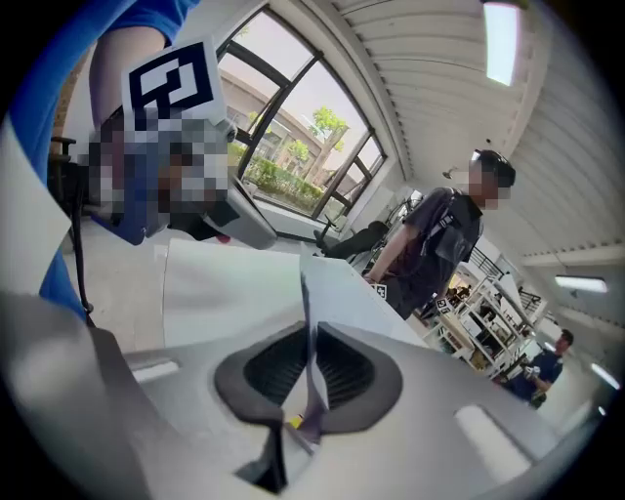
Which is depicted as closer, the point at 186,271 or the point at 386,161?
the point at 186,271

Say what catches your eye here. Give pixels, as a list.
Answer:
- thin page (311, 294)

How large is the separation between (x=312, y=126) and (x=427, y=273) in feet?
7.627

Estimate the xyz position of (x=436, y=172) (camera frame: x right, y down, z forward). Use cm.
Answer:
(275.0, -176.0, 254.5)

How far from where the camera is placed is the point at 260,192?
2076mm

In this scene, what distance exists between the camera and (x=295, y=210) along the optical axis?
2676 mm

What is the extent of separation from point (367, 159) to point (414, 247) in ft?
10.090

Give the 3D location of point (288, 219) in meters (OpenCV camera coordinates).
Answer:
(-0.425, -0.501, 2.348)

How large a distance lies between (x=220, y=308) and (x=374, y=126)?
3324 millimetres

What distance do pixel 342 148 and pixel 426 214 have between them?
2455 mm

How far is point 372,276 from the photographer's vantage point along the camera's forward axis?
638 millimetres

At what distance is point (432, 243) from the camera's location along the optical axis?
56.4cm

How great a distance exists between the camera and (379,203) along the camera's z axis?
303.0 cm

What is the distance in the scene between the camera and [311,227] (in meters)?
2.816

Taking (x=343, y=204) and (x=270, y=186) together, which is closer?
(x=270, y=186)

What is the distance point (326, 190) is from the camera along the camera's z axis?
9.074 ft

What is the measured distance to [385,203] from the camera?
2948 millimetres
